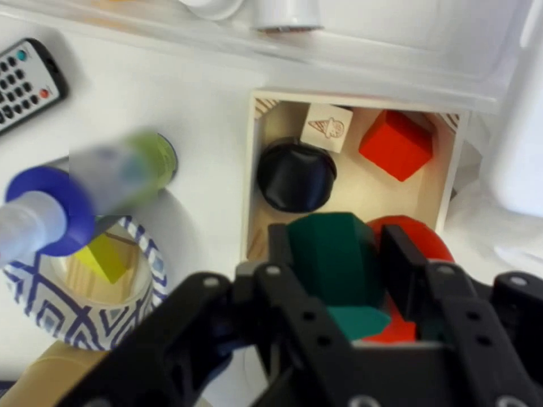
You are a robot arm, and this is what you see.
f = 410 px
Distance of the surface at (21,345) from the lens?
0.413 m.
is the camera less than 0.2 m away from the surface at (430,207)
No.
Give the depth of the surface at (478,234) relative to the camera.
0.319 m.
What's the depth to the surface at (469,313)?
0.100 m.
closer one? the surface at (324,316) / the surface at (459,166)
The surface at (324,316).
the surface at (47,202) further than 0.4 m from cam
No.
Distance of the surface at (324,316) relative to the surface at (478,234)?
0.264 m.
